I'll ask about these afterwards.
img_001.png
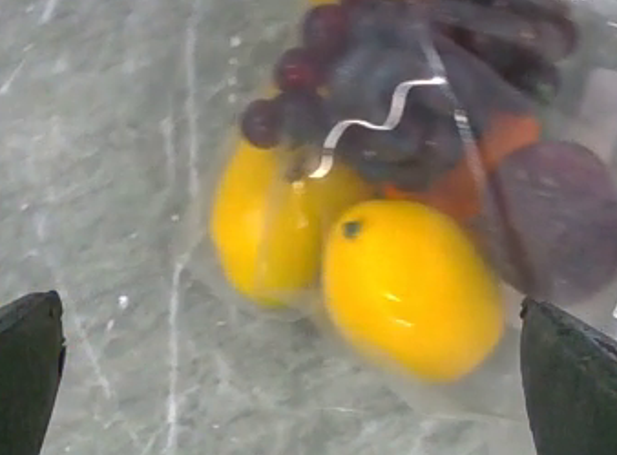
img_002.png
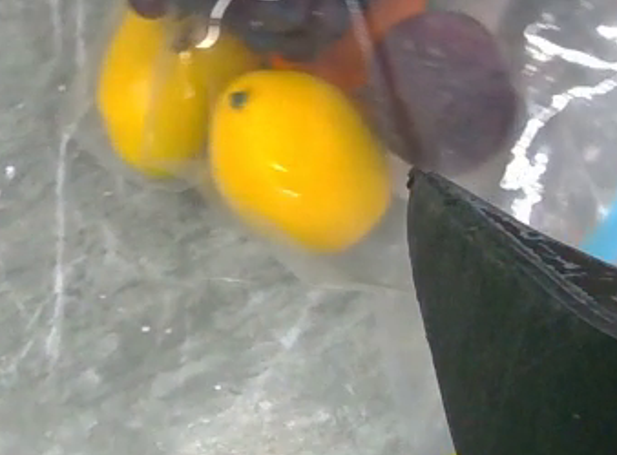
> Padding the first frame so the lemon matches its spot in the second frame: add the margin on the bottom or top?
Bottom
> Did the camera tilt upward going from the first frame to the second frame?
No
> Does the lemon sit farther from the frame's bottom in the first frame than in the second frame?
No
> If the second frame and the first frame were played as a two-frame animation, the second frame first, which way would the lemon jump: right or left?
Right
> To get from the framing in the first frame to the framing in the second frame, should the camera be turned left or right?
Right
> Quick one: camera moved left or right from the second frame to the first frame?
Left
